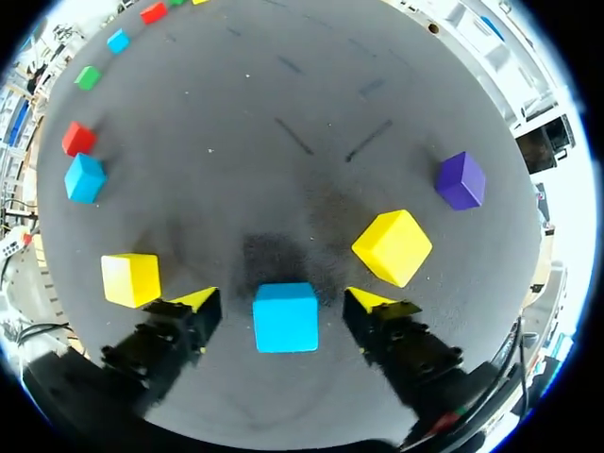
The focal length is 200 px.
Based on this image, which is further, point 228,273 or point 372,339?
point 228,273

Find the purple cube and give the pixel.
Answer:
(461,180)

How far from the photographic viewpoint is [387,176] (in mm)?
120

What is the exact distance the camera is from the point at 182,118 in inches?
4.79

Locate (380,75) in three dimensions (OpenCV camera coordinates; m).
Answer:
(0.080, -0.128, 0.127)

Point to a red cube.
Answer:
[77, 139]

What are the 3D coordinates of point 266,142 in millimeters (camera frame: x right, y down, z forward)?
(-15, -50, 121)

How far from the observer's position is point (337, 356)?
111 mm

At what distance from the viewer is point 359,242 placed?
11.1 centimetres

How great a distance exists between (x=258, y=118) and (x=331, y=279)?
0.115 metres

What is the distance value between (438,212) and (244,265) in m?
0.141

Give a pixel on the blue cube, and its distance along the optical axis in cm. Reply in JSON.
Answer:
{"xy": [284, 317], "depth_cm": 8.1}

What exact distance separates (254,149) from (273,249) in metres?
0.064

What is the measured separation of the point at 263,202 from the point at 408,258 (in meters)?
0.086

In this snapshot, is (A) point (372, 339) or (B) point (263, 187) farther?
(B) point (263, 187)

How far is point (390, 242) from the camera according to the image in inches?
3.38

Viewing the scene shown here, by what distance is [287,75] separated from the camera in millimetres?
125

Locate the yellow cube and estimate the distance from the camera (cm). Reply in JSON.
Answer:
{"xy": [393, 246], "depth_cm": 8.6}

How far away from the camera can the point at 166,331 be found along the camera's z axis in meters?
0.055

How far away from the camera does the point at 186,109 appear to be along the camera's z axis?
0.122 meters
